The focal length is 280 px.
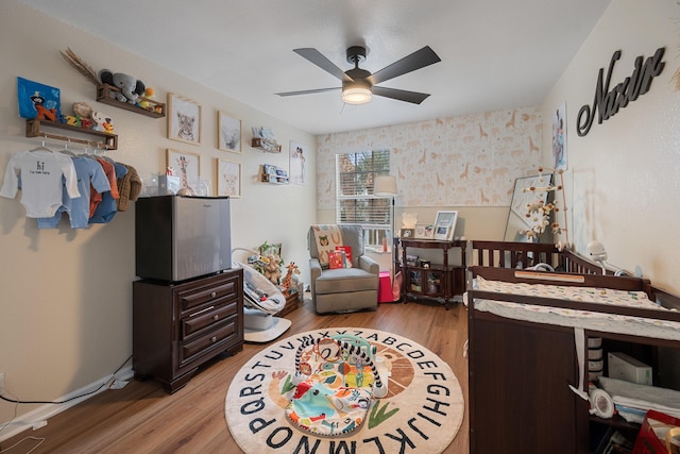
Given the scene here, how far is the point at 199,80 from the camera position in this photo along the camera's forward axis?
9.02 feet

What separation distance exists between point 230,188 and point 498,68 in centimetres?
292

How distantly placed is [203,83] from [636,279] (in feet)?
11.7

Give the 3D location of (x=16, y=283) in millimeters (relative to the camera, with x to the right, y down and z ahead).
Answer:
(-1952, 340, 1705)

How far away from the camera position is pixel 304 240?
183 inches

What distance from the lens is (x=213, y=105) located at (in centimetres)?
296

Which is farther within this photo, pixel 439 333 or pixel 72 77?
pixel 439 333

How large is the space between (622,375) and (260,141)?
3517 millimetres

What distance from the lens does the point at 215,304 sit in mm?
2309

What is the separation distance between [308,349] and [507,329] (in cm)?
155

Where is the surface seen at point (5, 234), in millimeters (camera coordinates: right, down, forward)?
(-1969, 44, 1665)

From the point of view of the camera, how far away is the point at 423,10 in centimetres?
177

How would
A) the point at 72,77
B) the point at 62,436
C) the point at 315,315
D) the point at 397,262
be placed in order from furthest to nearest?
the point at 397,262
the point at 315,315
the point at 72,77
the point at 62,436

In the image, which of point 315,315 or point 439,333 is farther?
point 315,315

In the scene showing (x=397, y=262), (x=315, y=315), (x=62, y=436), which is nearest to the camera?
(x=62, y=436)

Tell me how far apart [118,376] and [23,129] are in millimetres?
1809

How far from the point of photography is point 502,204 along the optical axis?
144 inches

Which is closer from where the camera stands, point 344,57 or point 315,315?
point 344,57

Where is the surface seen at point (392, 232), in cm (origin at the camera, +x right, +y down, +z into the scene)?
(82, 8, 439)

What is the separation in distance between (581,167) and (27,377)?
4098mm

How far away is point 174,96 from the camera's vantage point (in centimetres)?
257

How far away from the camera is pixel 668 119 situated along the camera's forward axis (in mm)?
1205

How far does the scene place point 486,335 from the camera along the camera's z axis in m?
1.19
